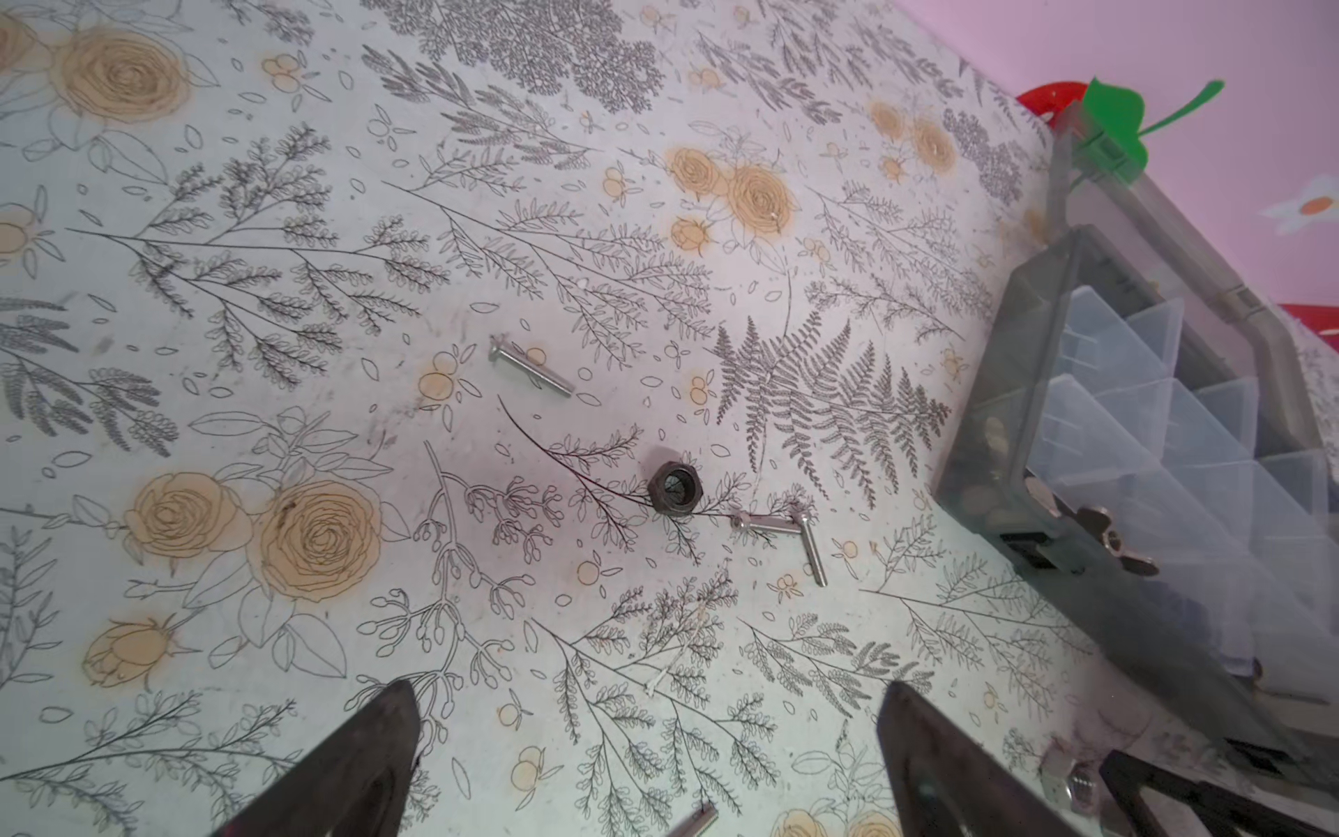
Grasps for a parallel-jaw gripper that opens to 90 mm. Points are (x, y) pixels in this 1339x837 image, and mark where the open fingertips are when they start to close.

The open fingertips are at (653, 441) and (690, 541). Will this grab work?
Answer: Yes

